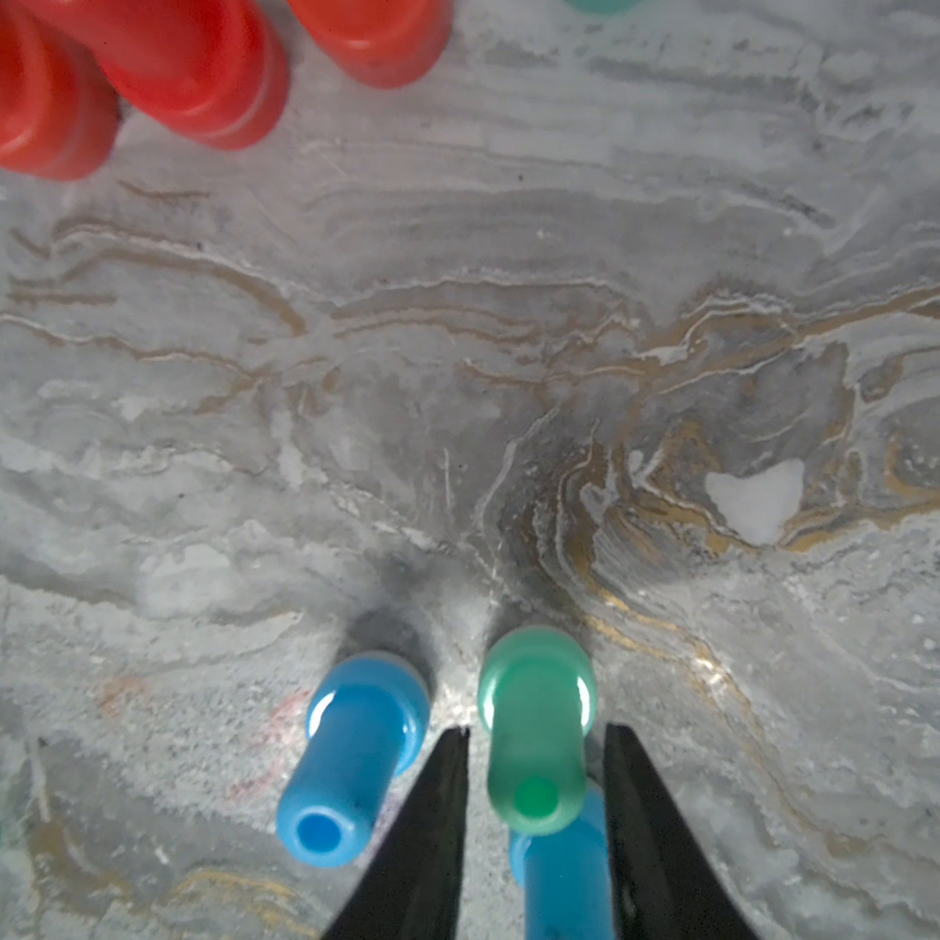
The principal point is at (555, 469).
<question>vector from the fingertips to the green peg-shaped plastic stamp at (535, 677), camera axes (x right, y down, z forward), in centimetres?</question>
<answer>-0.2, -1.0, 1.1</answer>
